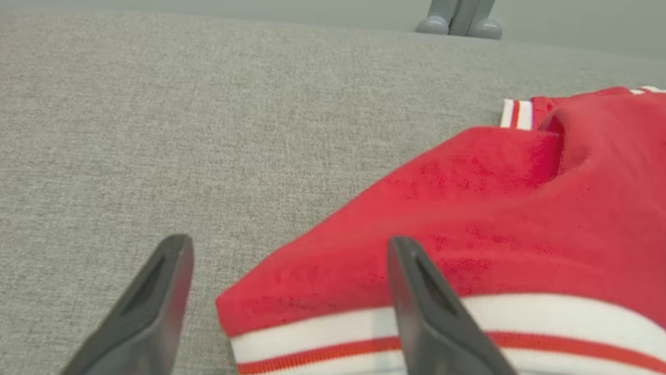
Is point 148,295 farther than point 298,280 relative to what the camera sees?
No

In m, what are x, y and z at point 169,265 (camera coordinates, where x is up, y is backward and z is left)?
(-0.015, -0.090, 0.032)

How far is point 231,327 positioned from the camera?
126mm

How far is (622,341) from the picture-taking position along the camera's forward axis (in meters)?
0.106

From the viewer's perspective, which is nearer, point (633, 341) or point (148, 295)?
point (148, 295)

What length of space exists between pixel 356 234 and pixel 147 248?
84mm

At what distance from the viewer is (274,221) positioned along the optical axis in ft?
0.619

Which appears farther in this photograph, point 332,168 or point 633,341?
point 332,168

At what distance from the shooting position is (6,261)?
16.0 centimetres

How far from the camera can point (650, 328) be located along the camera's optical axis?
0.111 m

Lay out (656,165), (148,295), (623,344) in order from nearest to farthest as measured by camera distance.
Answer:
(148,295) < (623,344) < (656,165)

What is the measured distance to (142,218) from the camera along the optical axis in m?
0.180

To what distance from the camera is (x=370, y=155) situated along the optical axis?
0.730 feet

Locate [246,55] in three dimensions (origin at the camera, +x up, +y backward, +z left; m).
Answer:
(0.074, -0.275, 0.049)

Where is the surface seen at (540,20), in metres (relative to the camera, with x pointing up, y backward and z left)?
(0.204, -0.635, -0.252)

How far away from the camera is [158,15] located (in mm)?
311

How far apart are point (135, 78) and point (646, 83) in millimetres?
297

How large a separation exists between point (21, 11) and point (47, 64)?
0.280ft

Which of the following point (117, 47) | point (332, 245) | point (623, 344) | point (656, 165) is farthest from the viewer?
point (117, 47)

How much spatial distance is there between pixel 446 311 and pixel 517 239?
40 mm

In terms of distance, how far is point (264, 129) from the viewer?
0.226 meters

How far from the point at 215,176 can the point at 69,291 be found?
74 millimetres

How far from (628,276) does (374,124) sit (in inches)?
5.58
